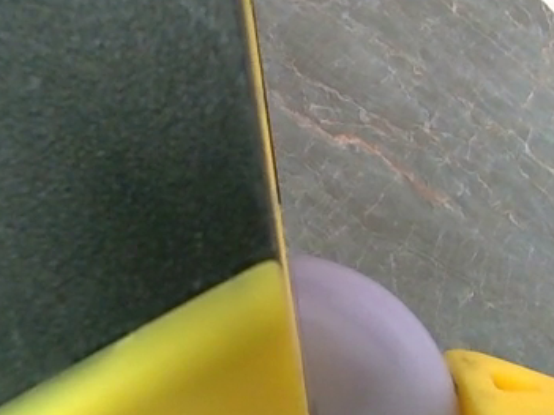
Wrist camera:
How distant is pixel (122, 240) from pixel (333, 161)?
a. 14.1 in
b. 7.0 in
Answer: a. 14.1 in
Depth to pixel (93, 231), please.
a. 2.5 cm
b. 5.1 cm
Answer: b. 5.1 cm
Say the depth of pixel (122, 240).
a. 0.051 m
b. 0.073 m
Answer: a. 0.051 m
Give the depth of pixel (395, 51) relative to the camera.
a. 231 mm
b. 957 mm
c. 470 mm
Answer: c. 470 mm
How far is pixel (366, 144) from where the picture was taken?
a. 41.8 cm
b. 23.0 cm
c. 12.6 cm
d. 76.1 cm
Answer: a. 41.8 cm
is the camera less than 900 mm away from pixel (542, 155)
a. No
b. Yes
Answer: b. Yes
